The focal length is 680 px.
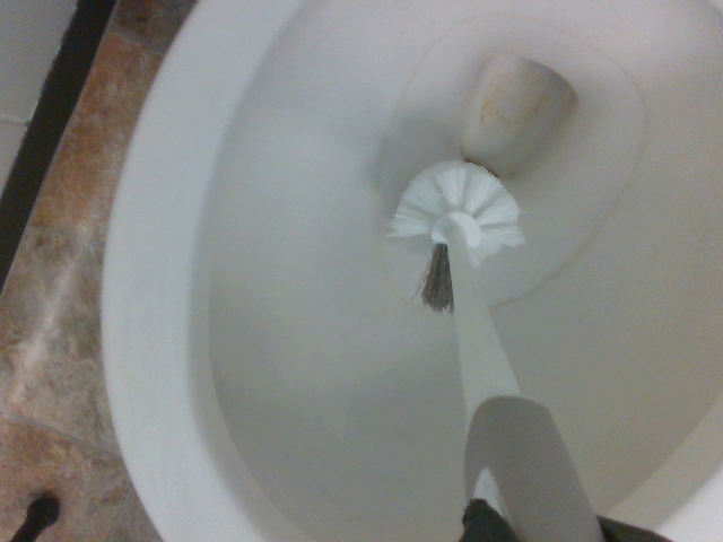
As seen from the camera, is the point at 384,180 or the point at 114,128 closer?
the point at 384,180

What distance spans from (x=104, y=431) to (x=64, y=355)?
0.284 ft

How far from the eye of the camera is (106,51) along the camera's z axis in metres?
0.624

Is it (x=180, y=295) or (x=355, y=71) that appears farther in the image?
(x=355, y=71)

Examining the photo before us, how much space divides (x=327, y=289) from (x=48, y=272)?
35.9cm

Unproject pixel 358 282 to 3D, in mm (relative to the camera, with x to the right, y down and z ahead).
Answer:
(-3, 12, 456)

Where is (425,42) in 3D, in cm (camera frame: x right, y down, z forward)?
(3.9, -14.0, 43.4)

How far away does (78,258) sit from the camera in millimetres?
660

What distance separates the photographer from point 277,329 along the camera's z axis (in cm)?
40.0

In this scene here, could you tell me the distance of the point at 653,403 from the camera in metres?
0.376

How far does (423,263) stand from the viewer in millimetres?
483

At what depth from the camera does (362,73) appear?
40.8 centimetres

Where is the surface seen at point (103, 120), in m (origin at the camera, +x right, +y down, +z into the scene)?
(-0.239, -0.133, 0.637)

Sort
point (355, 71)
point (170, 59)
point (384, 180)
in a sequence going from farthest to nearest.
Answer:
point (384, 180) → point (355, 71) → point (170, 59)

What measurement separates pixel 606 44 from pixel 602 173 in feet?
0.307

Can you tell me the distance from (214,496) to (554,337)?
9.46 inches

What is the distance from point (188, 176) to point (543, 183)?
1.010 feet

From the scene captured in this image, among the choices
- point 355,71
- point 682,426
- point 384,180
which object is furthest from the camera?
point 384,180

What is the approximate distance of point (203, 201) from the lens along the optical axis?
31.6 centimetres

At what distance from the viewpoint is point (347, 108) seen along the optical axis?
1.367ft

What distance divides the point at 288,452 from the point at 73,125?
0.409 metres

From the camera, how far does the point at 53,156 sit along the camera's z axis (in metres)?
0.617

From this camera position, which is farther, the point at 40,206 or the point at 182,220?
the point at 40,206
